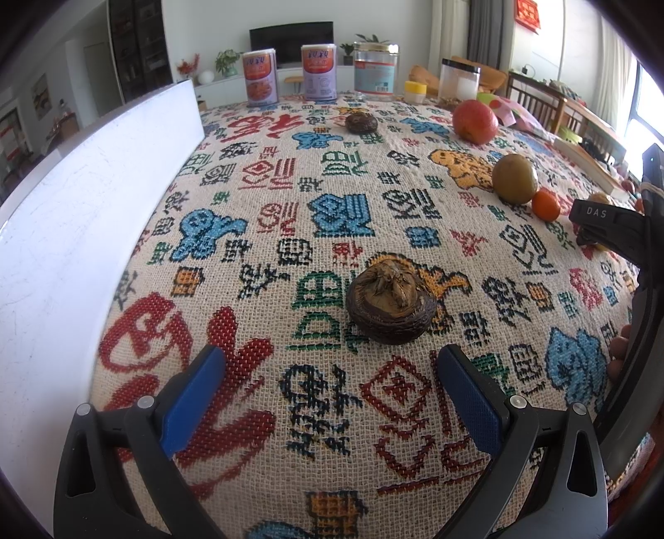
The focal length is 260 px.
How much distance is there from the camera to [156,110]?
0.173 meters

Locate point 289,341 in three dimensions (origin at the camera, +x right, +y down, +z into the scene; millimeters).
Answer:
(-18, 32, 118)

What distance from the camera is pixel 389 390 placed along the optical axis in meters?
0.102

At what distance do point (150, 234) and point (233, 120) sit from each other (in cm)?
28.5

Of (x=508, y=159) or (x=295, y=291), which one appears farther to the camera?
(x=508, y=159)

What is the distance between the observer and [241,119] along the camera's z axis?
1.148 ft

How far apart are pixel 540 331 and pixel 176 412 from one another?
181 mm

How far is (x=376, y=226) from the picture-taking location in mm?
169

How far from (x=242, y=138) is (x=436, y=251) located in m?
0.280

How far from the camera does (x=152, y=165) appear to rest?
18.5 cm

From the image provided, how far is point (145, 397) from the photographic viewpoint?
0.063 meters

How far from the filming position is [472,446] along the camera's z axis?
3.15 inches

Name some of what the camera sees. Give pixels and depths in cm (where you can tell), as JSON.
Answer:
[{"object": "jar", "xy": [375, 72], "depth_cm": 36.2}, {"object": "tablecloth", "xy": [265, 231], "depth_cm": 16.8}, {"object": "wrinkled fruit", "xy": [391, 303], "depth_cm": 10.2}, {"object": "board", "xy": [83, 199]}, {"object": "kiwi", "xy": [513, 178], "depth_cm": 17.3}, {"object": "apple", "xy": [474, 116], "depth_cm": 24.6}]

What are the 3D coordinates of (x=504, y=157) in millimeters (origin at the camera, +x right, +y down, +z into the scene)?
(163, -108, 177)

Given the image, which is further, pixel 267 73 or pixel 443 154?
pixel 267 73

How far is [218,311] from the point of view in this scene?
0.129 m

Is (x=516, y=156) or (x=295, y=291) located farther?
(x=516, y=156)

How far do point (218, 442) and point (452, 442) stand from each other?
0.330 feet
